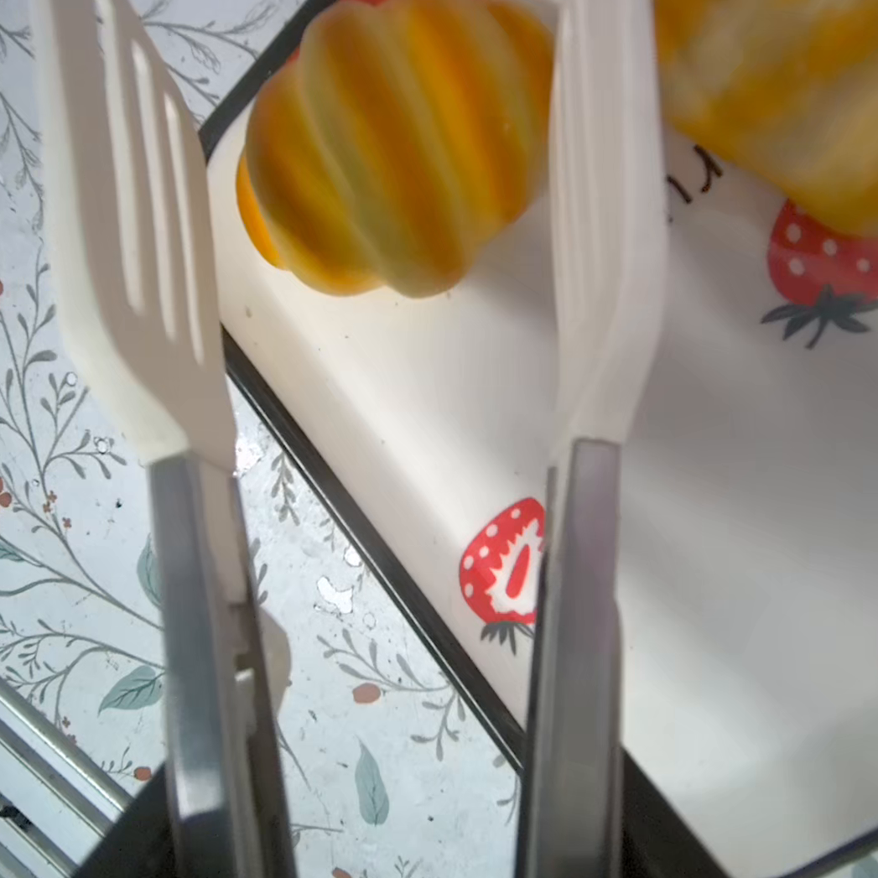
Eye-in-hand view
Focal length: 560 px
Is the left half of the image free of the part of the strawberry tray @ (778, 469)?
Yes.
Suppose two grippers wait at opposite side edges of the image. Which one, left or right, has the shorter reach to the strawberry tray @ (778, 469)?
Right.
